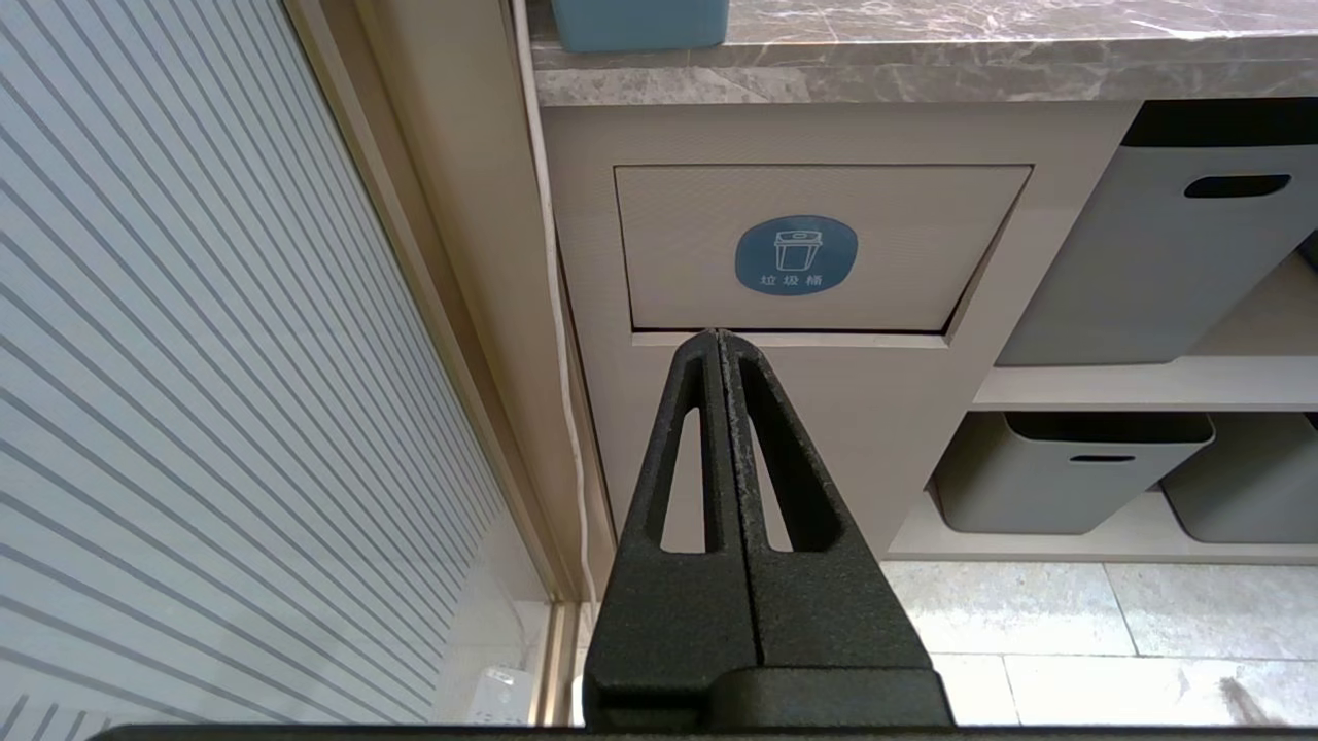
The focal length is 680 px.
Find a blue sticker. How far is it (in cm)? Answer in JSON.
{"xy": [794, 250], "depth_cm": 56.0}
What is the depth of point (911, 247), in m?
0.56
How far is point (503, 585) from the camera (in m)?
0.70
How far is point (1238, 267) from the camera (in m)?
0.62
